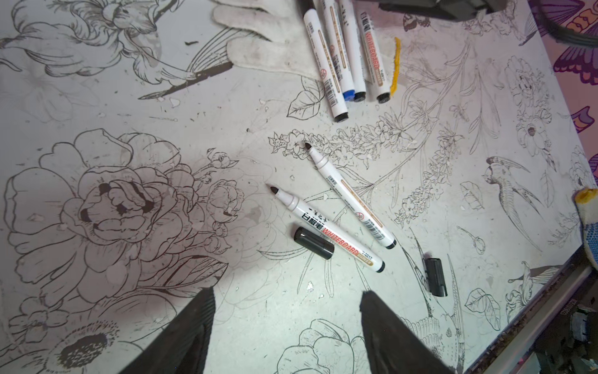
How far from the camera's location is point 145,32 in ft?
0.543

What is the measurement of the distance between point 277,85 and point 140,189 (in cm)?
14.0

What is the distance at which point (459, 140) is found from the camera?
28.2 centimetres

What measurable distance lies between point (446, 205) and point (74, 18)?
386mm

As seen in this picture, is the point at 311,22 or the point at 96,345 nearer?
the point at 96,345

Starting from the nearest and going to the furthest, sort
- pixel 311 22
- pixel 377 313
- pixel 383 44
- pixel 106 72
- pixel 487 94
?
pixel 377 313
pixel 106 72
pixel 311 22
pixel 383 44
pixel 487 94

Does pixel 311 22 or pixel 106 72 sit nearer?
pixel 106 72

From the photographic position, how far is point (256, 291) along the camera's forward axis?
16.6 centimetres

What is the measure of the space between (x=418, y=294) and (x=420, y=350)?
0.196 meters

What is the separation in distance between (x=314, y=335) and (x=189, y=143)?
0.590ft

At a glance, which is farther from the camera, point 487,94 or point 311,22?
point 487,94

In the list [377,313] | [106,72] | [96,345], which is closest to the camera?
[377,313]

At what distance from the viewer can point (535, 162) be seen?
34.1 cm

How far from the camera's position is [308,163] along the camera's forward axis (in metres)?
0.199

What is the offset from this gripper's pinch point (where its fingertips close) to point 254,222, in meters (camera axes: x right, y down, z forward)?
(-0.028, -0.020, 0.078)

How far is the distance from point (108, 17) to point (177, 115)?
8.3 centimetres

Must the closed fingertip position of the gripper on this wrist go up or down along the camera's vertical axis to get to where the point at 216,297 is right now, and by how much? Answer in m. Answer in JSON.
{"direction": "down", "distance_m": 0.029}

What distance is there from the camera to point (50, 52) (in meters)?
0.143

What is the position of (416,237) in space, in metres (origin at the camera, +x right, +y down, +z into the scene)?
(0.142, 0.056, 0.232)

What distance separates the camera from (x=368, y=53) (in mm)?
227

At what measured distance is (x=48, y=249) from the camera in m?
0.128

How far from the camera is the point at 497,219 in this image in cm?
28.5

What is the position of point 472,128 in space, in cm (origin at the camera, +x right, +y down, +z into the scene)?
(26.1, -7.2, 29.7)

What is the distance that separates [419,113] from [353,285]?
0.212 m

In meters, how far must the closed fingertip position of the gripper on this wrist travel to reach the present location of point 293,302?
0.090

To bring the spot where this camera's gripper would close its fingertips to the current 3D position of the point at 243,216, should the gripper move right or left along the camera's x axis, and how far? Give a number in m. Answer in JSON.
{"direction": "left", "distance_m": 0.038}

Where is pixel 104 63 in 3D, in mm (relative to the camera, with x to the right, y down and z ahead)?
(-135, -82, 153)
